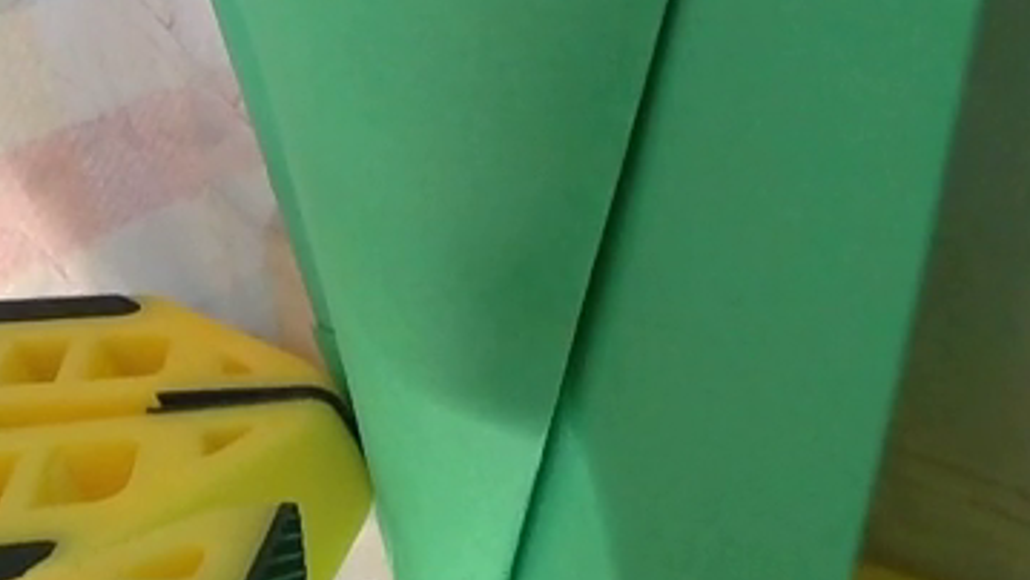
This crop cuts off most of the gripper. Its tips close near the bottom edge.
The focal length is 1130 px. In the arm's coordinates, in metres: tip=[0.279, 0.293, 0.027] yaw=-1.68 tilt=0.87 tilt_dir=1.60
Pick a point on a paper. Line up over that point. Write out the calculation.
Paper: at (681, 15)
Spot straight below the gripper: (502, 523)
Gap right in the image: about 0.011 m
Gap up in the image: about 0.052 m
Image right, in the arm's axes = (cos(yaw), sin(yaw)) = (cos(-1.68), sin(-1.68)) = (-0.109, -0.994)
Image up, in the arm's axes = (-sin(yaw), cos(yaw)) = (0.994, -0.109)
Move = gap right * image right + gap up * image up = 0.011 * (-0.109, -0.994) + 0.052 * (0.994, -0.109) = (0.050, -0.017) m
Goal = tip + move = (0.279, 0.293) + (0.050, -0.017) = (0.329, 0.276) m
Length of the move = sqrt(0.050^2 + (-0.017)^2) = 0.053 m
Already lined up (within 0.02 m)? 0.053 >= 0.02, so no
